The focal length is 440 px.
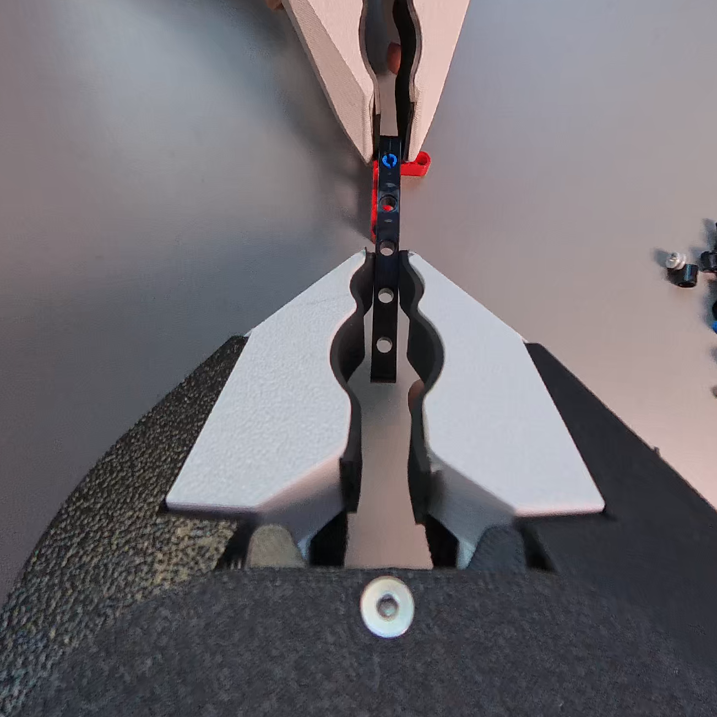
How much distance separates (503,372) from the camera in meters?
0.086

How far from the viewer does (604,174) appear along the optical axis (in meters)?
0.179

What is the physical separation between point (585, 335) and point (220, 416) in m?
0.148

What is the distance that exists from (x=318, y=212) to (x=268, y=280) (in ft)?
0.113

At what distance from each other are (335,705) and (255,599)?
0.044 ft

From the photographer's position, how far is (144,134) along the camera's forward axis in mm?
177

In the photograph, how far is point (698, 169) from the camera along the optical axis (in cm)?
17.9

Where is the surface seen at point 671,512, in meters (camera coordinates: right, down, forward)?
(0.045, 0.021, 0.064)

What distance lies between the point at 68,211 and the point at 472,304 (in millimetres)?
161

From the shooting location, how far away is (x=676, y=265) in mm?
169

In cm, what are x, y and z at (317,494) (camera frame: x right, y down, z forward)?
(-0.6, 2.0, 7.3)

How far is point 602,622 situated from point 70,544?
0.066 m

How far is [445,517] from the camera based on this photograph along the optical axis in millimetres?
78

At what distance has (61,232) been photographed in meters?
0.172

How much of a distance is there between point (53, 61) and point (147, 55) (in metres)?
0.037

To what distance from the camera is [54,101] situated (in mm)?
177

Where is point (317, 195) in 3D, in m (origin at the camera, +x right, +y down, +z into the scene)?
(-0.016, -0.069, 0.176)

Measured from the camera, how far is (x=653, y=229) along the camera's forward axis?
0.579 ft
